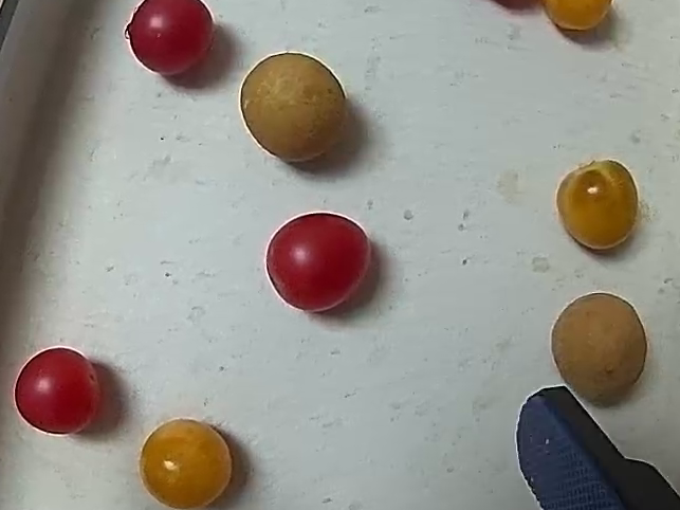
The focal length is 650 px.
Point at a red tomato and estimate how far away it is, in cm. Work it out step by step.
Position in the image: (322, 253)
Opposite edges: (267, 262), (368, 262)
Size in the image = 368 - 267 = 101 px
Actual size ~ 2.3 cm
Distance = focal length * actual size / size in the image = 650 * 2.3 / 101 = 14.8 cm
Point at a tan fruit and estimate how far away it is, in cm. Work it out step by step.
Position in the image: (292, 101)
Opposite edges: (261, 61), (325, 150)
Size in the image = sqrt((325 - 261)**2 + (150 - 61)**2) = 110 px
Actual size ~ 2.7 cm
Distance = focal length * actual size / size in the image = 650 * 2.7 / 110 = 16.0 cm
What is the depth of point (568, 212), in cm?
14.8
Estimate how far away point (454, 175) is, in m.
0.165
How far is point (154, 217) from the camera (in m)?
0.172
